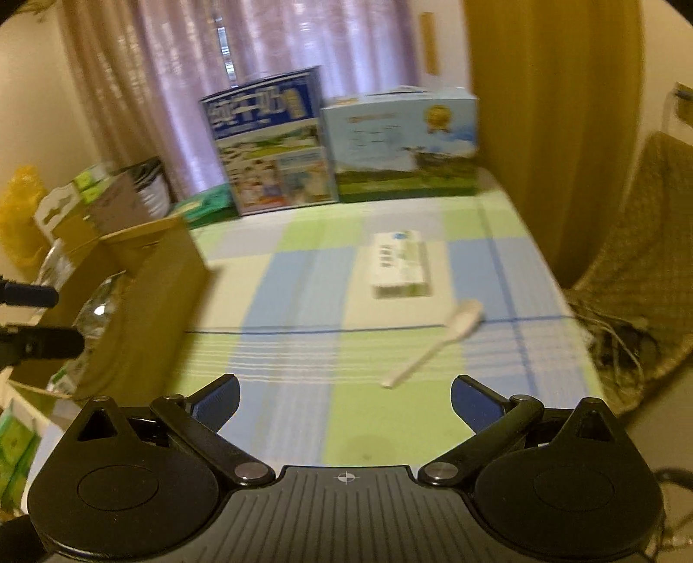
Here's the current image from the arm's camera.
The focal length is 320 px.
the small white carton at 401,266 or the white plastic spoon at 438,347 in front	The white plastic spoon.
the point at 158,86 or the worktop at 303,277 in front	The worktop at 303,277.
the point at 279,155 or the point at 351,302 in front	The point at 351,302.
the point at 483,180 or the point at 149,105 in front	The point at 483,180.
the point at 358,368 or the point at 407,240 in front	The point at 358,368.
